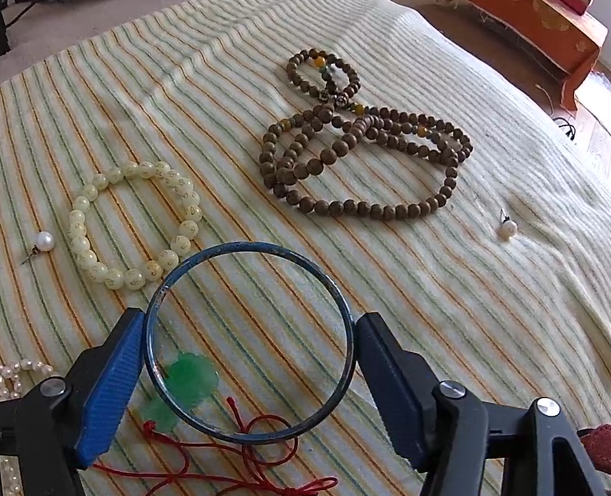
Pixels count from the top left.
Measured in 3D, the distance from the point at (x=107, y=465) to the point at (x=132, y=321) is 53 mm.
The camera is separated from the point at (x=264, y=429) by 110 mm.
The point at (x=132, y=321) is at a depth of 98 mm.
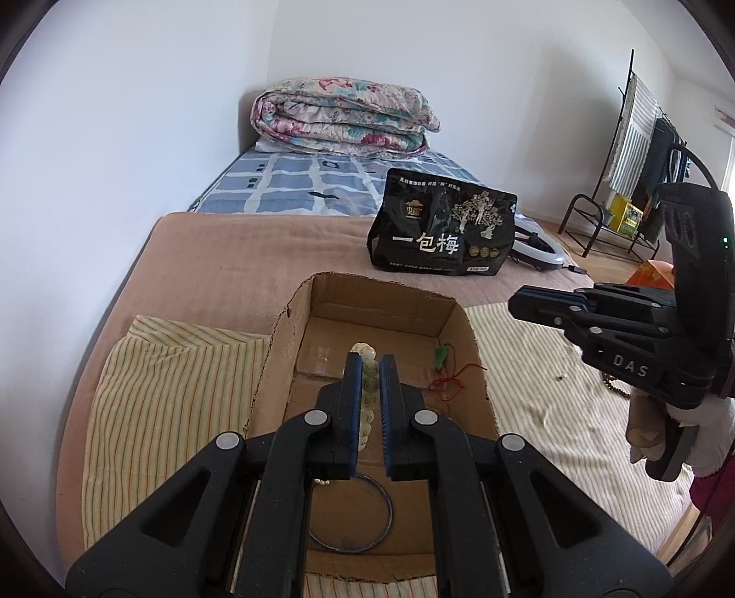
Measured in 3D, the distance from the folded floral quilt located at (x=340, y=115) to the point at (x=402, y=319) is 932 mm.
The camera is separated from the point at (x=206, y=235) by 413 mm.
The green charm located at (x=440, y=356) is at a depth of 296 mm.
